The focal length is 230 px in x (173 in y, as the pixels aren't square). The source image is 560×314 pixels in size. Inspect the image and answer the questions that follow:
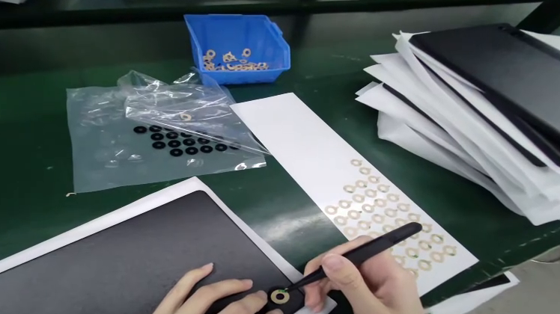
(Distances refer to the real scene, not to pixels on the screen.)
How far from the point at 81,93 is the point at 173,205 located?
0.243 m

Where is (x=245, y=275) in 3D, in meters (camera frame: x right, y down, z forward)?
(-0.026, 0.122, 0.158)

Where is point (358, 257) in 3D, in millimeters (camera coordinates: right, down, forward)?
(58, 97, 161)

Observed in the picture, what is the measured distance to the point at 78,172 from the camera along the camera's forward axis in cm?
20.9

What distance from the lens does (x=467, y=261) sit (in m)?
0.225

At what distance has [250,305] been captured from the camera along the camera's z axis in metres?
0.119

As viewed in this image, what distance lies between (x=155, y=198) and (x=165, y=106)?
17.1 centimetres

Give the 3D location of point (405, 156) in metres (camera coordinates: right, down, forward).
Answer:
(0.152, 0.004, 0.318)

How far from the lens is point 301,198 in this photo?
0.788ft

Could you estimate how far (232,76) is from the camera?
0.368 m

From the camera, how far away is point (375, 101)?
34.0 cm

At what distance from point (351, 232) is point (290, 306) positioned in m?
0.107

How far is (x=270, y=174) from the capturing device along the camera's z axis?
0.837 feet

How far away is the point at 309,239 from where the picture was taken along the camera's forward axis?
0.208m

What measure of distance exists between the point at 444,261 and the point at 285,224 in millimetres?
157

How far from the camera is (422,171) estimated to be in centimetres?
31.4

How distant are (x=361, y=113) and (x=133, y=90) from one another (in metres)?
0.298
